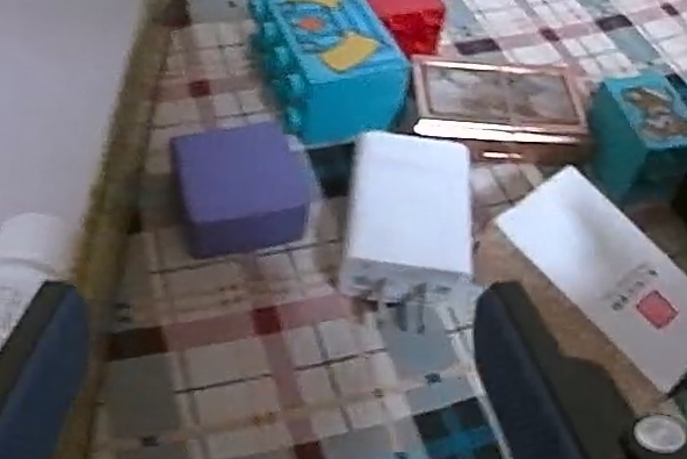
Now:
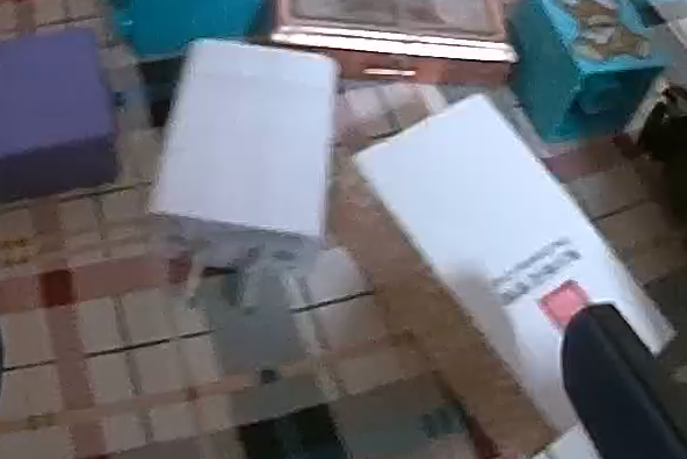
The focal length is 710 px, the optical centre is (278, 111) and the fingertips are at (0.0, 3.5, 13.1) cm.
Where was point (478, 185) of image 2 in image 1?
[588, 233]
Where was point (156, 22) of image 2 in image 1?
[327, 119]
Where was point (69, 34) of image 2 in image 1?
[251, 126]
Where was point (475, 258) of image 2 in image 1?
[590, 283]
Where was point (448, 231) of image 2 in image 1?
[569, 266]
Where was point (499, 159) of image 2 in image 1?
[600, 215]
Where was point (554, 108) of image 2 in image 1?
[623, 179]
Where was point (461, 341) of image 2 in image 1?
[580, 342]
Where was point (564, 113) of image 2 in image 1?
[631, 182]
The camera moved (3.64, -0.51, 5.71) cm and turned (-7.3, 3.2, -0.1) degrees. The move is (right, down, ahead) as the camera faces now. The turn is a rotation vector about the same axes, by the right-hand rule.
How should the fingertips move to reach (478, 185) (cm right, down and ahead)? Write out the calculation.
In image 1: (588, 233)
Lens distortion: too large to triangulate
Depth ≈ 15.4 cm
Right of the camera ≈ 4.5 cm
Down from the camera ≈ 1.6 cm
Offset = (right, down, depth) - fingertips = (4.5, 1.6, 15.4) - (0.0, 3.5, 13.1) = (4.5, -1.9, 2.3) cm
Would the fingertips close on that exact spot? no
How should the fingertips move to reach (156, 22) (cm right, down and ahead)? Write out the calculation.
In image 1: (327, 119)
Lens distortion: small
Without the rotation = (327, 119) rotated by (7.3, -3.2, 0.1) degrees = (287, 28)
Parallax in x = 287 - 156 = 131 px
Pixels from centre = 287 - 278 = 9 px
Depth = (focal length × move right - pixels from centre × move ahead) / parallax = (710 × 3.64 - 9 × 5.71) / 131 = (2584.4 - 51.39) / 131 = 2533.01 / 131 = 19.3 cm
Right of the camera = (x - centre x) × depth / focal length = (156 - 278) × 19.3 / 710 = -3.3 cm
Down from the camera = (y - centre y) × depth / focal length = (22 - 111) × 19.3 / 710 = -2.4 cm
Offset = (right, down, depth) - fingertips = (-3.3, -2.4, 19.3) - (0.0, 3.5, 13.1) = (-3.3, -5.9, 6.2) cm
Would the fingertips close on that exact spot? no
